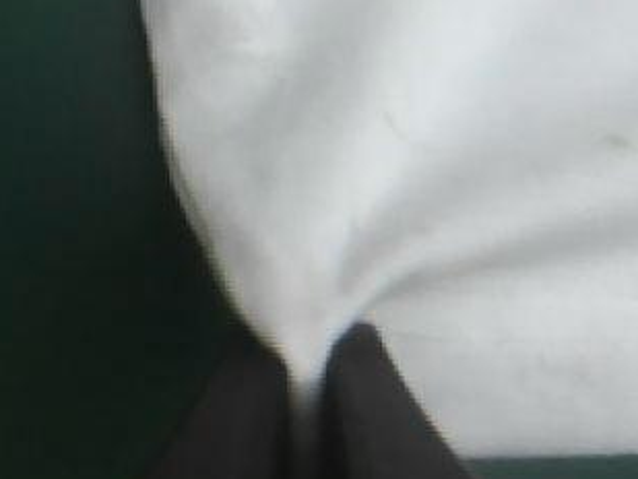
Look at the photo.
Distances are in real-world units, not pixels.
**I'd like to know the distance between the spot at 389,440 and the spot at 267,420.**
~1.2 centimetres

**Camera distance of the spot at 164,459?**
~8.9 centimetres

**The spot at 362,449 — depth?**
~9.0 centimetres

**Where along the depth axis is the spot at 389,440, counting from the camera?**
~9.1 centimetres

